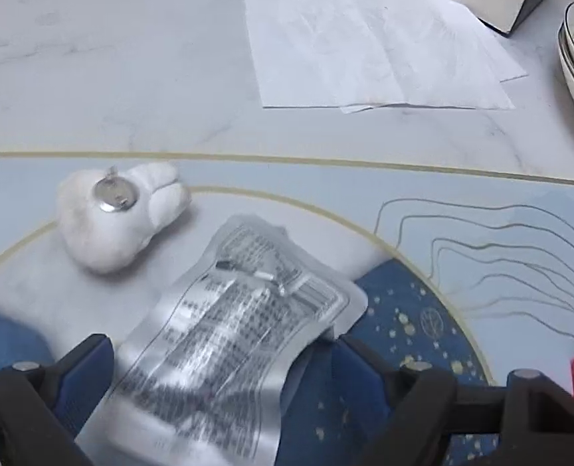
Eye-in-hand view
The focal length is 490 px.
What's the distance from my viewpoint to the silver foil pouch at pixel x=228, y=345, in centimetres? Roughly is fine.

17 cm

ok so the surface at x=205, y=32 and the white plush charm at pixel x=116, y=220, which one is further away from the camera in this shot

The surface at x=205, y=32

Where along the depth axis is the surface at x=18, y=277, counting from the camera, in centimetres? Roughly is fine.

19 cm

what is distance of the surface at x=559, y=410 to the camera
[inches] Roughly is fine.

3 in

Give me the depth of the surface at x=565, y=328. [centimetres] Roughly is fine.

21 cm

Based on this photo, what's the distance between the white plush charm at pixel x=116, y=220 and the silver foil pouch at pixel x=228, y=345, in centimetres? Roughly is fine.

7 cm

